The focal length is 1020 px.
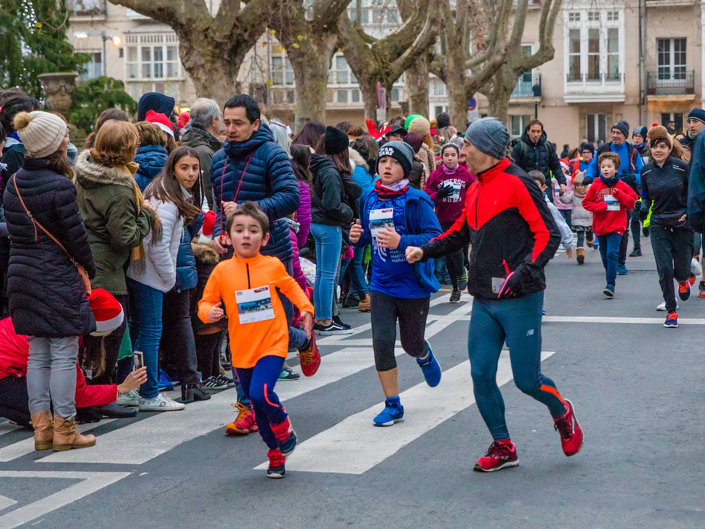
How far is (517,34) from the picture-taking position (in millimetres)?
30507

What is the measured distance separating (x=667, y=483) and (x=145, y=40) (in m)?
59.9

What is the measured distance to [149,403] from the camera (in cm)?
725

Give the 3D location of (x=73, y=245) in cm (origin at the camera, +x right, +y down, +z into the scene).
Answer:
(-167, -12, 609)

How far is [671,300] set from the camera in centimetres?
1035

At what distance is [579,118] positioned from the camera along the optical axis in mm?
56076

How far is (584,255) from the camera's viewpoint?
717 inches

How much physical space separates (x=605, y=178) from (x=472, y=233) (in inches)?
343

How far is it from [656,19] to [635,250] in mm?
40338

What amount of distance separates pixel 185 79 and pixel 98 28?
12193mm

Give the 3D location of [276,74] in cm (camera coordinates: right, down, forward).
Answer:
(-459, -1145, 6125)

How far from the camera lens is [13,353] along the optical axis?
6667 mm

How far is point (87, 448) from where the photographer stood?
6250 millimetres

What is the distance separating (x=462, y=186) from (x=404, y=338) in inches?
217

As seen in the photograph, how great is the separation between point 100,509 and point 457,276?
26.5 ft

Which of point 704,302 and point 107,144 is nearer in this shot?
point 107,144

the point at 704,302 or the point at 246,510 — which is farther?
the point at 704,302

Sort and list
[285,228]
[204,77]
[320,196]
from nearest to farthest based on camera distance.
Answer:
[285,228] < [320,196] < [204,77]

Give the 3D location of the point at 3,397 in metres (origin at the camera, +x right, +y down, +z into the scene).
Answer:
(-2.29, 0.87, 6.70)

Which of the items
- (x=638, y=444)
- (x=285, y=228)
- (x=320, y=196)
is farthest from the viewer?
(x=320, y=196)

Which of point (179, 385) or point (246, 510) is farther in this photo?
point (179, 385)

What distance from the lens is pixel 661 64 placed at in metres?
54.8

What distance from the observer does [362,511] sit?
4777 millimetres
